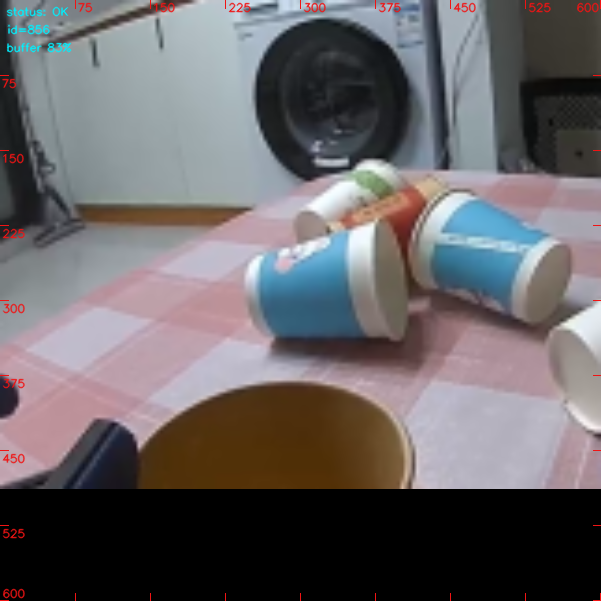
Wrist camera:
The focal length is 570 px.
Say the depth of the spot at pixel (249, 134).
187 cm

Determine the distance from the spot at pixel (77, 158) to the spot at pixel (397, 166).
158 cm

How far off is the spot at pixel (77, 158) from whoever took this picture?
245 cm

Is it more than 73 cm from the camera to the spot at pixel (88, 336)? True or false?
False

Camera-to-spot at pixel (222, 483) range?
16 cm

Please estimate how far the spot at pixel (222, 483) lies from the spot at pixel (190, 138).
198 cm

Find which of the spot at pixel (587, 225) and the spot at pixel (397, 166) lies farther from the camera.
The spot at pixel (397, 166)

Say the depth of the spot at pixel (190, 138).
204 cm

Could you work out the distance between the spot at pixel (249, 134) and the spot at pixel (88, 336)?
152 cm

